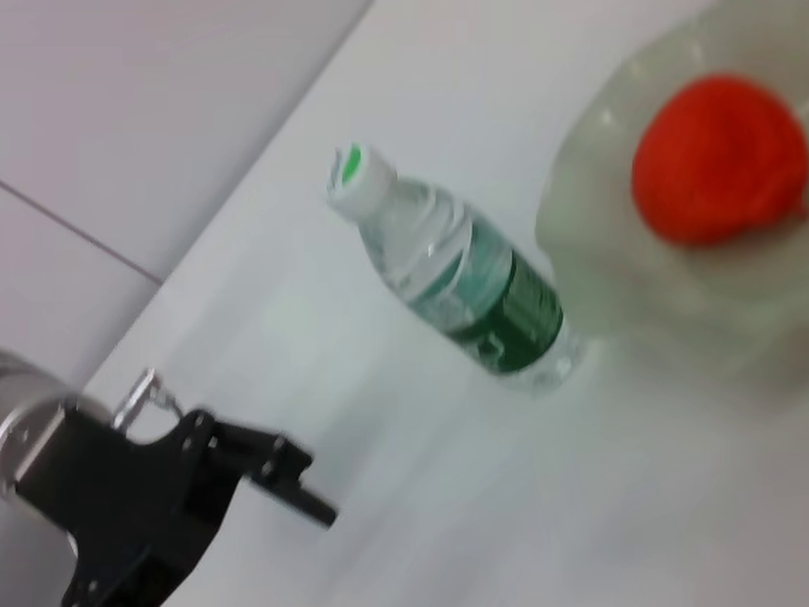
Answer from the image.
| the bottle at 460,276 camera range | 41.0 centimetres |
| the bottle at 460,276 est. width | 5.9 centimetres |
